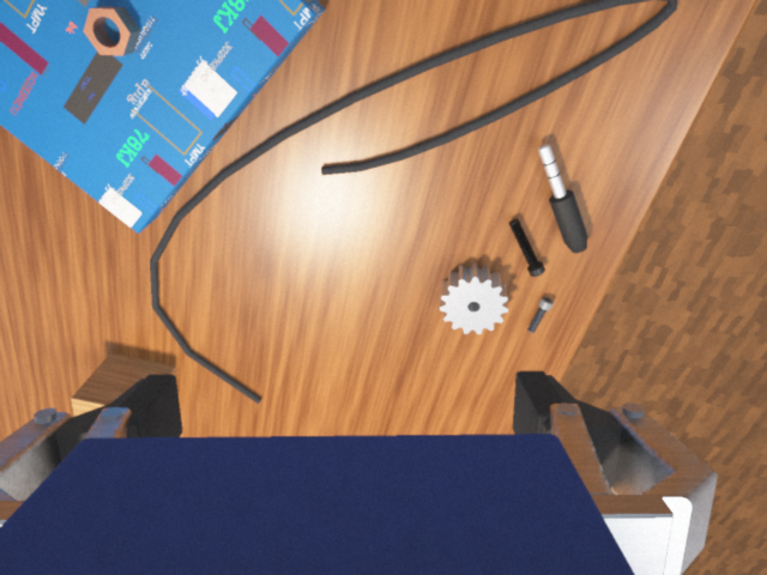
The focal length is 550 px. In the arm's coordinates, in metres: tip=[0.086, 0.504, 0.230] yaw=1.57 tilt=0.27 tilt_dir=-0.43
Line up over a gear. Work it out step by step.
Gear: at (473, 298)
Spot straight below the gripper: (400, 177)
Gap right in the picture ~ 0.044 m
Gap up in the picture ~ -0.065 m
Picture right, in the arm's axes = (cos(yaw), sin(yaw)) = (cos(1.57), sin(1.57)) = (0.001, 1.000)
Picture up, in the arm's axes = (-sin(yaw), cos(yaw)) = (-1.000, 0.001)
Move = gap right * picture right + gap up * picture up = 0.044 * (0.001, 1.000) + (-0.065) * (-1.000, 0.001) = (0.065, 0.044) m
Goal = tip + move = (0.086, 0.504) + (0.065, 0.044) = (0.151, 0.548) m
Distance to move = sqrt(0.065**2 + 0.044**2) = 0.078 m
Lined up before moving (within 0.02 m)? 0.078 >= 0.02, so no
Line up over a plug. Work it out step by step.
Plug: at (563, 205)
Spot straight below the gripper: (400, 177)
Gap right in the picture ~ 0.087 m
Gap up in the picture ~ -0.007 m
Picture right, in the arm's axes = (cos(yaw), sin(yaw)) = (cos(1.57), sin(1.57)) = (0.001, 1.000)
Picture up, in the arm's axes = (-sin(yaw), cos(yaw)) = (-1.000, 0.001)
Move = gap right * picture right + gap up * picture up = 0.087 * (0.001, 1.000) + (-0.007) * (-1.000, 0.001) = (0.007, 0.087) m
Goal = tip + move = (0.086, 0.504) + (0.007, 0.087) = (0.093, 0.591) m
Distance to move = sqrt(0.007**2 + 0.087**2) = 0.087 m
Lined up before moving (within 0.02 m)? 0.087 >= 0.02, so no
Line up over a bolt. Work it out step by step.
Bolt: at (526, 249)
Spot straight below the gripper: (400, 177)
Gap right in the picture ~ 0.072 m
Gap up in the picture ~ -0.037 m
Picture right, in the arm's axes = (cos(yaw), sin(yaw)) = (cos(1.57), sin(1.57)) = (0.001, 1.000)
Picture up, in the arm's axes = (-sin(yaw), cos(yaw)) = (-1.000, 0.001)
Move = gap right * picture right + gap up * picture up = 0.072 * (0.001, 1.000) + (-0.037) * (-1.000, 0.001) = (0.037, 0.072) m
Goal = tip + move = (0.086, 0.504) + (0.037, 0.072) = (0.123, 0.576) m
Distance to move = sqrt(0.037**2 + 0.072**2) = 0.081 m
Lined up before moving (within 0.02 m)? 0.081 >= 0.02, so no
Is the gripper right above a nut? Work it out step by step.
Nut: at (100, 32)
Spot straight below the gripper: (400, 177)
Gap right in the picture ~ -0.137 m
Gap up in the picture ~ 0.076 m
Picture right, in the arm's axes = (cos(yaw), sin(yaw)) = (cos(1.57), sin(1.57)) = (0.001, 1.000)
Picture up, in the arm's axes = (-sin(yaw), cos(yaw)) = (-1.000, 0.001)
Move = gap right * picture right + gap up * picture up = -0.137 * (0.001, 1.000) + 0.076 * (-1.000, 0.001) = (-0.076, -0.137) m
Goal = tip + move = (0.086, 0.504) + (-0.076, -0.137) = (0.010, 0.367) m
Distance to move = sqrt((-0.076)**2 + (-0.137)**2) = 0.157 m
Lined up (within 0.02 m)? 0.157 >= 0.02, so no
